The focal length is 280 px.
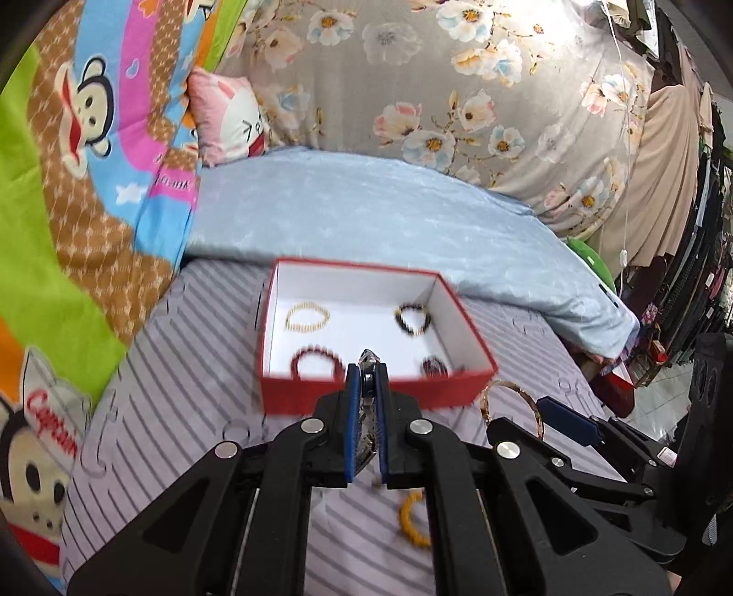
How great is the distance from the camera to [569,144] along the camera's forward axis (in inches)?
34.05

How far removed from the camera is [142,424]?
0.179m

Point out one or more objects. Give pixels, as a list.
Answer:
- gold chain [308, 317]

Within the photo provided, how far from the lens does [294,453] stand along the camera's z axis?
63mm

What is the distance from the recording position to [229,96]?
2.089ft

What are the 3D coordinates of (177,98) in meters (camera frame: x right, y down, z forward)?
(-0.518, -0.545, 0.493)

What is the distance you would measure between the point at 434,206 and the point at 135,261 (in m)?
0.760

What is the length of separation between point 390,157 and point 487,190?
452 millimetres

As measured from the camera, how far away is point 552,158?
93.5 centimetres

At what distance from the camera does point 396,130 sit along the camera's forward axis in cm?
98.0

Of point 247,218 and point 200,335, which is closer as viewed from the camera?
point 200,335

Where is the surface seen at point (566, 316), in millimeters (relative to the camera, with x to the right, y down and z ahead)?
(448, 42, 518)

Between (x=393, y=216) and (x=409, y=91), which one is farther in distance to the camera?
(x=409, y=91)

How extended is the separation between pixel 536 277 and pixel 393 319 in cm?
41.0

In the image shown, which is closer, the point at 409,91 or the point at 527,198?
the point at 409,91

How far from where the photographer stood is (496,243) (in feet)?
2.230

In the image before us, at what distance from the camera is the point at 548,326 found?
1.593ft

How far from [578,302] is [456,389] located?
491mm
